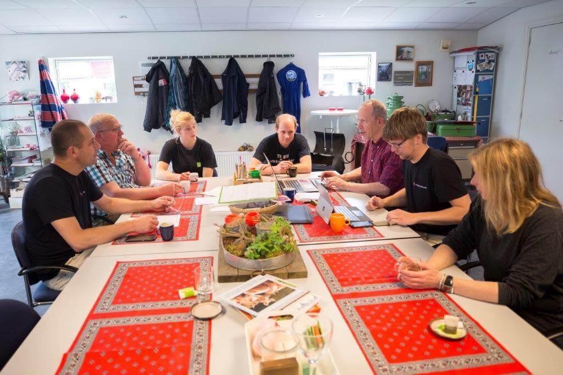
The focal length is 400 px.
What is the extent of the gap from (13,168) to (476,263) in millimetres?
6227

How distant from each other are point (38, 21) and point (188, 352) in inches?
213

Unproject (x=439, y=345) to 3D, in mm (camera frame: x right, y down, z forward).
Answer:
(465, 464, 1166)

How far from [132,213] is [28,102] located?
3905mm

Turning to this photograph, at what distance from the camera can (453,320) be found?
1190mm

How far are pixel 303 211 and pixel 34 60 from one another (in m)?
5.31

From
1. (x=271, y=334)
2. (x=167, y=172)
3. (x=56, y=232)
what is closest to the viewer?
(x=271, y=334)

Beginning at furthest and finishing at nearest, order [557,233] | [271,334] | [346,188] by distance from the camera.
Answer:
[346,188]
[557,233]
[271,334]

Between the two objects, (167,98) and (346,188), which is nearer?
(346,188)

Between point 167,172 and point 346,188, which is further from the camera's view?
point 167,172

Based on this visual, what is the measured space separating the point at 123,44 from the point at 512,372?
6.09 meters

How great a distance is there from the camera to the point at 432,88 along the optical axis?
6387mm

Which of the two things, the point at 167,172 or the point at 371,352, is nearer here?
the point at 371,352

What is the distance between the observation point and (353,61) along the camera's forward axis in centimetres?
639

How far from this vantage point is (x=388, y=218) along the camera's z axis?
7.03ft

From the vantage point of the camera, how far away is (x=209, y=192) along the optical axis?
2965 millimetres

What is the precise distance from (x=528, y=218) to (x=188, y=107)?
5.15 metres

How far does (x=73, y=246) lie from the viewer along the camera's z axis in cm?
194

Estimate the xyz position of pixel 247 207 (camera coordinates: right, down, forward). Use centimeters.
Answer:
(-20, 12, 226)

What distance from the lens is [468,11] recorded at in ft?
17.3

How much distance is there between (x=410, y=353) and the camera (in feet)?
3.71

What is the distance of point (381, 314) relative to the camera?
4.33 feet

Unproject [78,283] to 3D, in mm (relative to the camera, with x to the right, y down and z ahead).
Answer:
(-811, 384, 1582)
